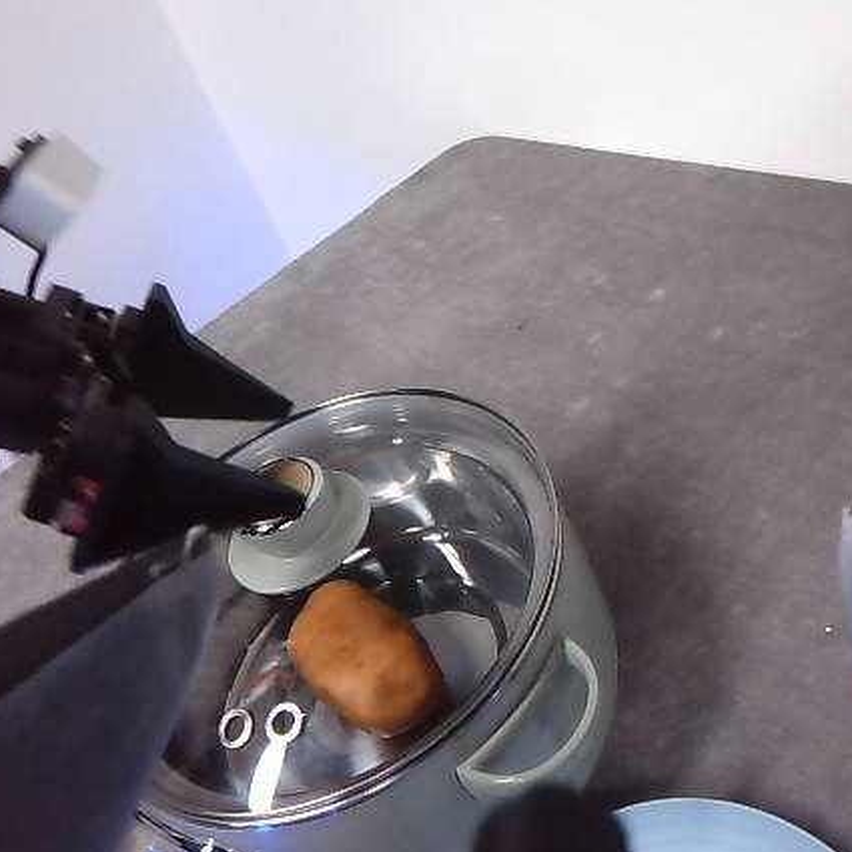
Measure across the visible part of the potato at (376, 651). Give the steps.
True size ≈ 5.6 cm
Opposite edges: (320, 696), (412, 623)
Size in pixels = √((412 − 320)² + (696 − 623)²) = 117 px
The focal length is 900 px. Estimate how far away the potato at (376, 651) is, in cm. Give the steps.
Distance from the camera = focal length × true size / size in pixels = 900 × 5.6 / 117 = 43.1 cm
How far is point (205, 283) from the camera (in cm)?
159.0
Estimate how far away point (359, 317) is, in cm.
88.8
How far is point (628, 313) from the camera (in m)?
0.778
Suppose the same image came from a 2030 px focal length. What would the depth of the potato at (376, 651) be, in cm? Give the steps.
Distance from the camera = focal length × true size / size in pixels = 2030 × 5.6 / 117 = 97.2 cm
